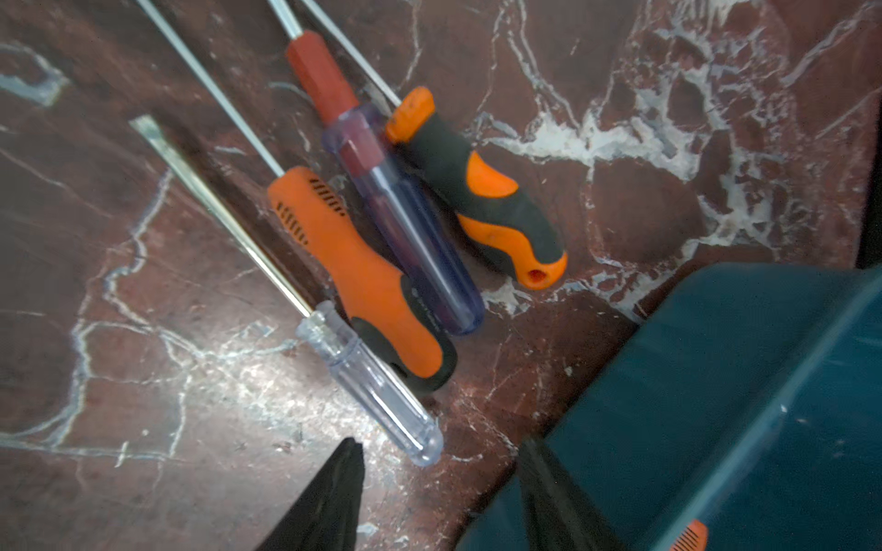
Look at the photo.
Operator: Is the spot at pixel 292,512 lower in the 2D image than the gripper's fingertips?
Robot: Yes
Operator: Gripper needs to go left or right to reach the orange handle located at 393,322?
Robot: Left
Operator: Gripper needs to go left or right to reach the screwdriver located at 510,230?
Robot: Right
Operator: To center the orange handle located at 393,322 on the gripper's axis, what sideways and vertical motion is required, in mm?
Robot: 15 mm to the left / 30 mm up
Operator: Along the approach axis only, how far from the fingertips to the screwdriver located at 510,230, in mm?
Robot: About 37 mm
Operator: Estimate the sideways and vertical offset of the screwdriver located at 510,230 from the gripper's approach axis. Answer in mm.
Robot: 24 mm to the right / 53 mm up
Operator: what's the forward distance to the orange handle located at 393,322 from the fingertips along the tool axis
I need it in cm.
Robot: About 2.0 cm
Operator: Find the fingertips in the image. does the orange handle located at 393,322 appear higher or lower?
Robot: Higher
